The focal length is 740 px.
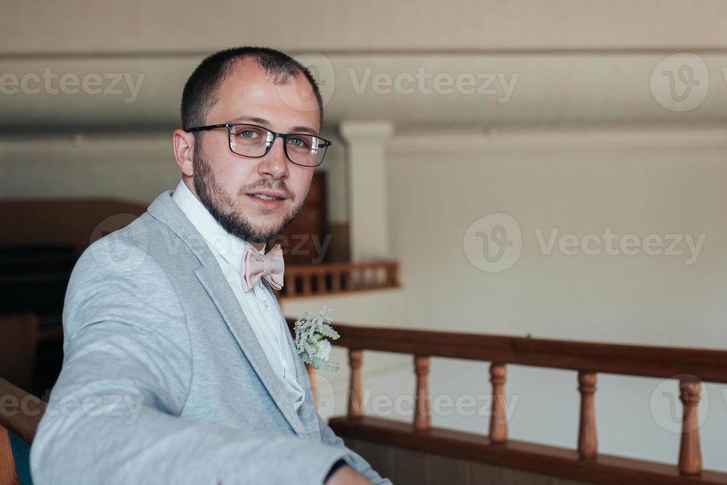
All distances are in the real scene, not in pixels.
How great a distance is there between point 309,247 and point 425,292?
6.06 ft

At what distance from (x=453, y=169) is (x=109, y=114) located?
4.82 m

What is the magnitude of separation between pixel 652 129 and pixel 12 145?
29.7 ft

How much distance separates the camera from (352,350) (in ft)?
10.5

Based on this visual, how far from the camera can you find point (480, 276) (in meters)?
10.4

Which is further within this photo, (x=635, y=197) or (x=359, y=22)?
(x=635, y=197)

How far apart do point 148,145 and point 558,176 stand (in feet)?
19.5

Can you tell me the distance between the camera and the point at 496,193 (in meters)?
10.5

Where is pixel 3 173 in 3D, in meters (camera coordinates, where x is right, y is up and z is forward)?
(-5.13, 0.98, 10.47)

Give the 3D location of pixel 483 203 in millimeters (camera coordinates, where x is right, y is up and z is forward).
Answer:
(1704, 552, 10522)

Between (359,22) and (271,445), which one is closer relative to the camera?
(271,445)

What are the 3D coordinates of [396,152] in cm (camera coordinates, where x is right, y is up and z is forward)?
(46, 128, 1052)

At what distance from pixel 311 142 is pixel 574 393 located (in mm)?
9601

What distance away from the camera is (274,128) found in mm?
1191

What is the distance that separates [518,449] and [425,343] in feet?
1.83

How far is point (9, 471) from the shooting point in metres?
1.27

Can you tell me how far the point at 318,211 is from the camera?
1082cm

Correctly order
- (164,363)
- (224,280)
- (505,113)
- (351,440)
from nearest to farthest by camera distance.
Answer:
(164,363)
(224,280)
(351,440)
(505,113)

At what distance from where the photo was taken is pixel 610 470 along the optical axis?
232 centimetres

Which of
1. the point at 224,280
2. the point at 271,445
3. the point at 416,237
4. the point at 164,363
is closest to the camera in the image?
the point at 271,445

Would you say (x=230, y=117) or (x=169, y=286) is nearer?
(x=169, y=286)

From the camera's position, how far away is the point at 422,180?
10544 millimetres

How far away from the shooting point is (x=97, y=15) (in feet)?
22.3
